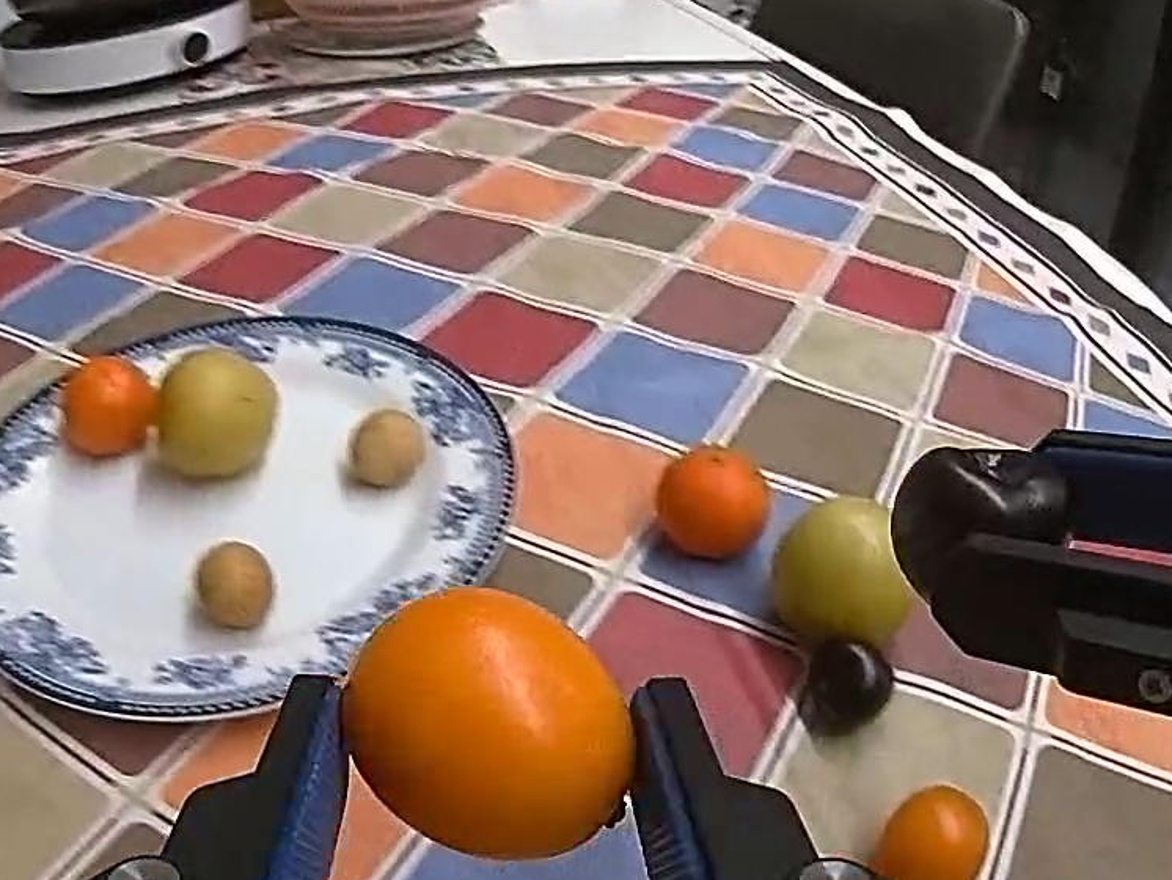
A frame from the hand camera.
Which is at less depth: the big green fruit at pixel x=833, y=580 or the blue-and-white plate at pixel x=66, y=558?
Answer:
The big green fruit
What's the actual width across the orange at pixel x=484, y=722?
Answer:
3.7 centimetres
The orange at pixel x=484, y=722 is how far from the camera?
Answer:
10.9 centimetres
